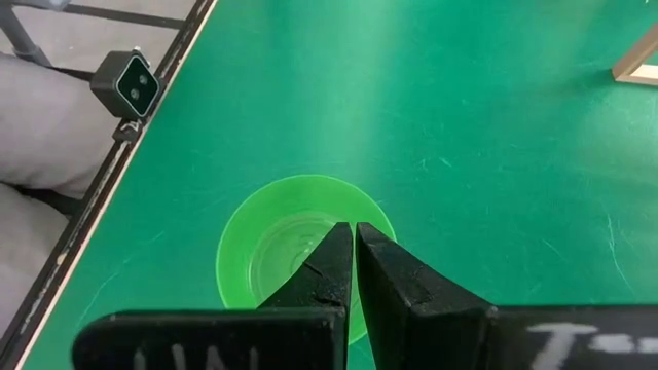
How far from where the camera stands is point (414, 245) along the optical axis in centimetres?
27.6

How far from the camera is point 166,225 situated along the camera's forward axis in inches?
11.54

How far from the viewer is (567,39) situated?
0.387 meters

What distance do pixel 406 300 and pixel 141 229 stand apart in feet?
0.956

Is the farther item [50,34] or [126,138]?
[50,34]

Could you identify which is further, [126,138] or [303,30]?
[303,30]

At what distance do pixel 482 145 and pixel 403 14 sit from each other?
20.8 cm

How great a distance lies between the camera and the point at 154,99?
35.5 centimetres

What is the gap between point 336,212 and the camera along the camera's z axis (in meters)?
0.269

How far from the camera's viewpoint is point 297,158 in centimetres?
31.9

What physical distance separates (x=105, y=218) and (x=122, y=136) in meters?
0.092

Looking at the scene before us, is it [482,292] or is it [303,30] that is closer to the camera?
[482,292]

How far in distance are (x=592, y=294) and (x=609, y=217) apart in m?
0.074

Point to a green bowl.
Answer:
(309, 242)

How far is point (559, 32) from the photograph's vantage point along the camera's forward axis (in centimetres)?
39.4

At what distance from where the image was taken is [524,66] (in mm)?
369

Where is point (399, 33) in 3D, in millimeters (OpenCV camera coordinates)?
(89, -183, 401)

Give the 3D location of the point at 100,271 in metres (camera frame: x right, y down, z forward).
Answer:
(-0.189, 0.073, 0.276)
